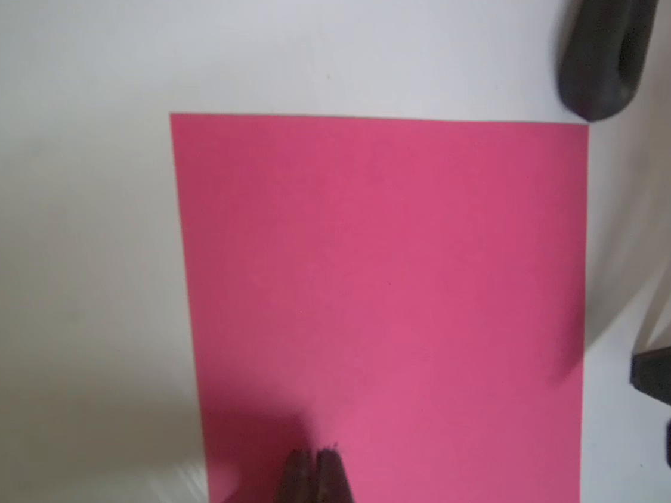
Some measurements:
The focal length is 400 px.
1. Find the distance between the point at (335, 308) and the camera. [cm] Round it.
~10 cm
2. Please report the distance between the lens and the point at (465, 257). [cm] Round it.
~12 cm
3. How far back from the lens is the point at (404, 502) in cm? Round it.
~12 cm
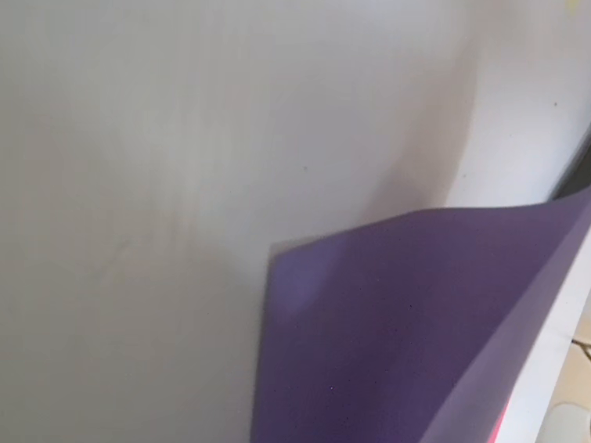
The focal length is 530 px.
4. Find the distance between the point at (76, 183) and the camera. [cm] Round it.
~7 cm
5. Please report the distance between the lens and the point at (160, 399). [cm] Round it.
~9 cm
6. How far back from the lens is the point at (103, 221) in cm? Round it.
~7 cm
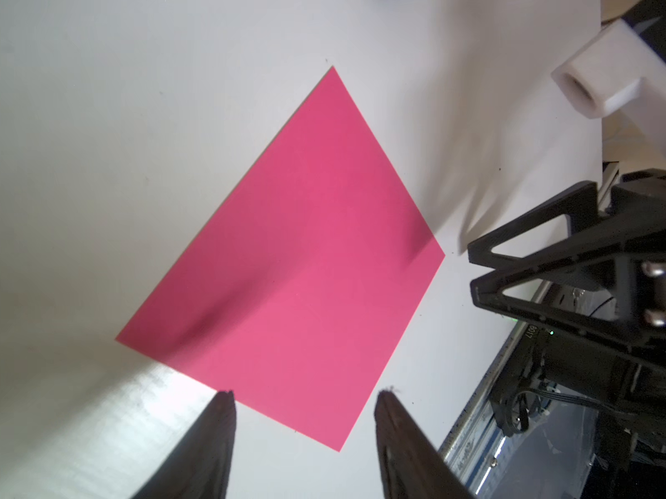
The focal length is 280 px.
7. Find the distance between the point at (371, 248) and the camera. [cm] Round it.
~17 cm
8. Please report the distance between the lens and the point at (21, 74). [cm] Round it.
~7 cm
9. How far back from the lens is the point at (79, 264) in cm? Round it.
~9 cm
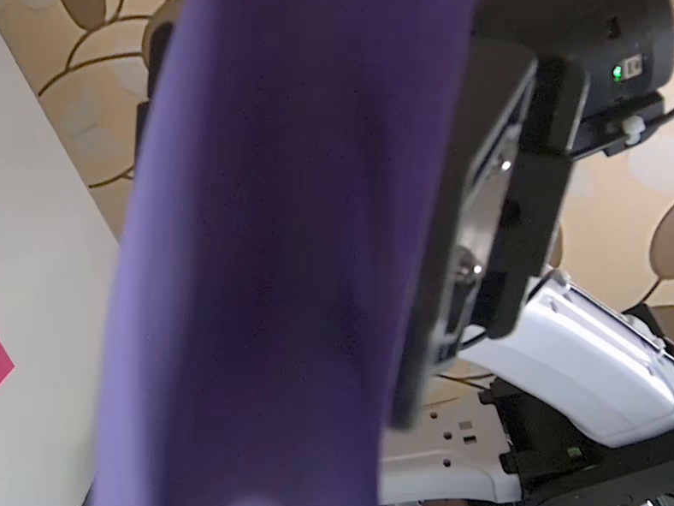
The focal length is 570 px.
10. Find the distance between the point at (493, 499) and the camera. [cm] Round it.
~47 cm
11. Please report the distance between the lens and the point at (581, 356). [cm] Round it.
~37 cm
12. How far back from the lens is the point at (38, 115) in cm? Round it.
~58 cm
